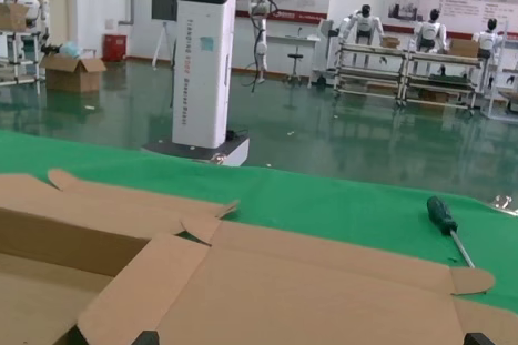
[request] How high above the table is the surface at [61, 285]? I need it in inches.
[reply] 0.0
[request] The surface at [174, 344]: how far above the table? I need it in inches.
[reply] 2.0
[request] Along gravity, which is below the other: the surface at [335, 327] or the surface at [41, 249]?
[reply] surface at [41, 249]
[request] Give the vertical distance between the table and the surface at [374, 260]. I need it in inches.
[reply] 2.1
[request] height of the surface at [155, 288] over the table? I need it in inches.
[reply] 2.4
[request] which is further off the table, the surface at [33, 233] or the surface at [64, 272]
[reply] surface at [33, 233]
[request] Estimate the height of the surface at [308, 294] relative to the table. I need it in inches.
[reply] 2.1
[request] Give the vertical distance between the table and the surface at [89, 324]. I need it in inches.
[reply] 2.6
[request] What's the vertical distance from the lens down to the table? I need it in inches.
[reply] 10.8
